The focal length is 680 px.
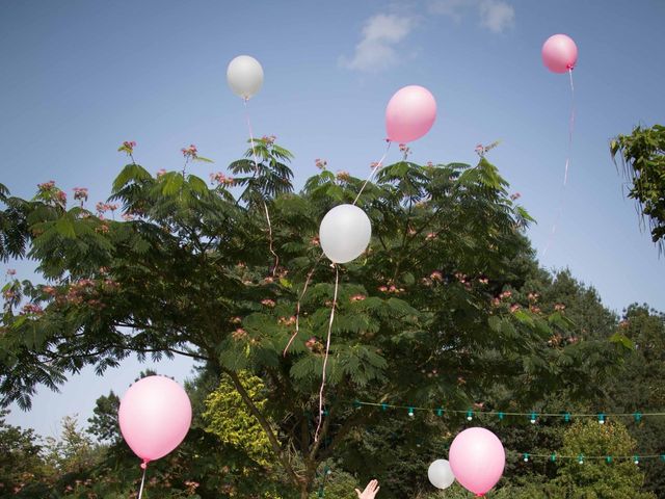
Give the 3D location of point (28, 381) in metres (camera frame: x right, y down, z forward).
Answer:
(-4.40, 1.90, 9.84)

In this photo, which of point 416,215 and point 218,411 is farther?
point 218,411

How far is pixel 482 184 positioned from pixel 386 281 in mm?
2164

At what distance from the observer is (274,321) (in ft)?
28.3

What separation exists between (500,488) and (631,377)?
5857 millimetres

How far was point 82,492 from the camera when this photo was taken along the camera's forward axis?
830 cm

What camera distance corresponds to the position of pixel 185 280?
32.1 ft

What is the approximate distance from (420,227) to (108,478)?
520cm

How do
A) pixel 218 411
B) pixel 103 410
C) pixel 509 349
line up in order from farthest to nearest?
pixel 103 410, pixel 218 411, pixel 509 349

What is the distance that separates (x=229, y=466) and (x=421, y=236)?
412 centimetres

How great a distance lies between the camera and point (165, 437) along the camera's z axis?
5.27 meters

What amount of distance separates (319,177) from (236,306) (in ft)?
7.64

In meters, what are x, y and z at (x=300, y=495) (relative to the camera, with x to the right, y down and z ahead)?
(-0.44, 3.42, 9.46)

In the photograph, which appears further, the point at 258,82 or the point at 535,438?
the point at 535,438

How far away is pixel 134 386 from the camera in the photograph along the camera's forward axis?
17.5ft

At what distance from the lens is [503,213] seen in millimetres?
8578

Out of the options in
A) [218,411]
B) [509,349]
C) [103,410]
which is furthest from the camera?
[103,410]

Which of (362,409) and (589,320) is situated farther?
(589,320)

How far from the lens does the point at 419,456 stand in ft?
65.9

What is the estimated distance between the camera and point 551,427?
19609 mm

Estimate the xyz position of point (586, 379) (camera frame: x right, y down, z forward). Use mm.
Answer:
(3690, 1894, 9875)

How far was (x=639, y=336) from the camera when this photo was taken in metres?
22.1

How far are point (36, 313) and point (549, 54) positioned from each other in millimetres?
7226
